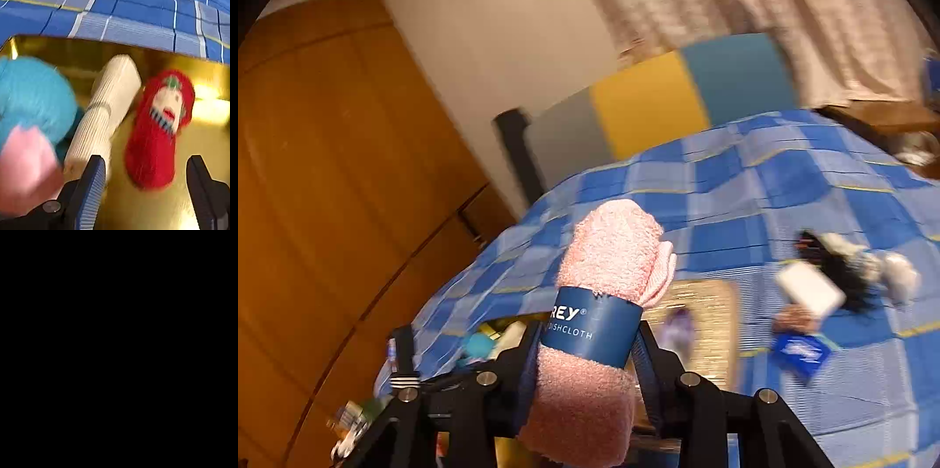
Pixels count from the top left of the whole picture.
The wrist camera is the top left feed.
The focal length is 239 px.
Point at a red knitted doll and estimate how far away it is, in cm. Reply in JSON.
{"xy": [162, 129], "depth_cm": 17.4}
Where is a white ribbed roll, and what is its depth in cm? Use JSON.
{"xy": [108, 110], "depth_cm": 16.7}
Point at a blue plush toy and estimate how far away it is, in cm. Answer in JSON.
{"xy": [26, 102], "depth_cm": 14.4}
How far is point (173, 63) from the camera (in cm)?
22.7
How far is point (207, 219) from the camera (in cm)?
7.6
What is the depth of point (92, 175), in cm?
9.8
